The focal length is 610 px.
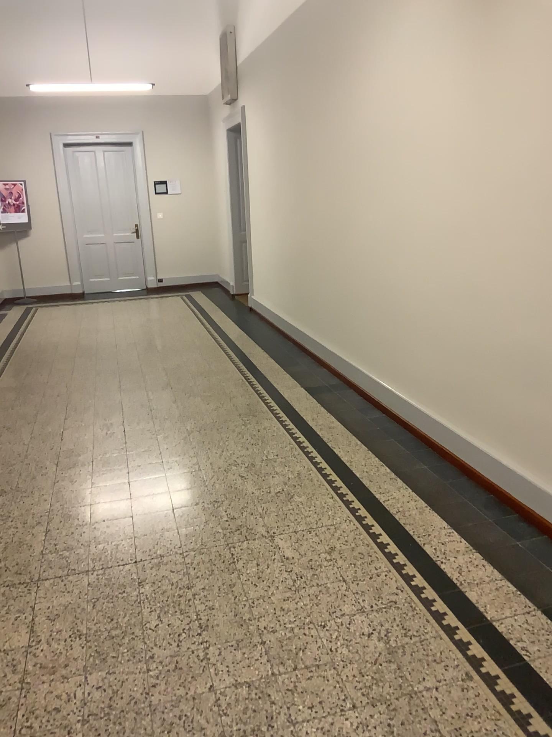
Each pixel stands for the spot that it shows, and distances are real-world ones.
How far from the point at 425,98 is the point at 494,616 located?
263 centimetres

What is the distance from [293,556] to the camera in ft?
8.64

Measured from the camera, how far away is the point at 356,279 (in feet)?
15.0

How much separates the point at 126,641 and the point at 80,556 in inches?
25.0

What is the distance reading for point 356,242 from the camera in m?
4.52

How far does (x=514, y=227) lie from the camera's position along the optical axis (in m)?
2.74

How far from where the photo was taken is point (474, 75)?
290cm

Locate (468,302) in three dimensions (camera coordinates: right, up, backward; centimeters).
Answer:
(101, 30, -318)

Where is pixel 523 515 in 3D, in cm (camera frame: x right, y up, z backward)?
(114, -71, -279)

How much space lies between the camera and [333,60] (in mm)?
4594

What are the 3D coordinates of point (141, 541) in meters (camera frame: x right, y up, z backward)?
(-0.61, -0.82, -2.79)

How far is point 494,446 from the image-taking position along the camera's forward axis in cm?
310

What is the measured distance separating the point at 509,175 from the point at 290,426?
2.07m

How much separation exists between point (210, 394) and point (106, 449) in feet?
3.74

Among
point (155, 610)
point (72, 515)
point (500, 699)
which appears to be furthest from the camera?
point (72, 515)

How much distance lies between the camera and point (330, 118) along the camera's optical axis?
480 centimetres

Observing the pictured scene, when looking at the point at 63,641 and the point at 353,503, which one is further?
the point at 353,503

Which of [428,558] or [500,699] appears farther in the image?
[428,558]

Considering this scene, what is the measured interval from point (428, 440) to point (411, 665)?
6.09 ft

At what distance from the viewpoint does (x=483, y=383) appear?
124 inches

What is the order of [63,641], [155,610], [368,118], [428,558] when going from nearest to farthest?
[63,641] → [155,610] → [428,558] → [368,118]

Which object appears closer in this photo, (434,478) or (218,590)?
(218,590)

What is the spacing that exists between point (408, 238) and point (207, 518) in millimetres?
2044
